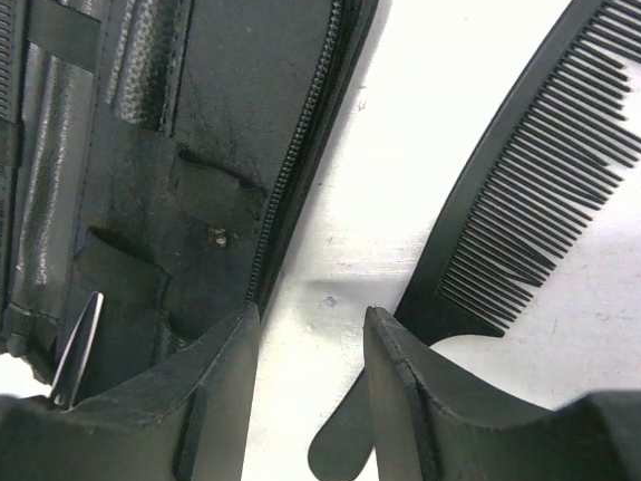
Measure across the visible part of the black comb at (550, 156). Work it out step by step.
Real size: about 3.6 cm
Edges: (496, 114), (606, 200)
Size in the image = sqrt((606 - 496)^2 + (200 - 114)^2) = 140 px
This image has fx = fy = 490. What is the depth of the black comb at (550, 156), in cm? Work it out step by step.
Distance = focal length * real size / size in the image = 490 * 3.6 / 140 = 12.6 cm
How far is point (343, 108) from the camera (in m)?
0.147
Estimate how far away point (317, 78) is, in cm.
14.1
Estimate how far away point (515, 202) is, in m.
0.134
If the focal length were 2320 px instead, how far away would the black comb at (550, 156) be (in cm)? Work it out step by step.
Distance = focal length * real size / size in the image = 2320 * 3.6 / 140 = 59.7 cm
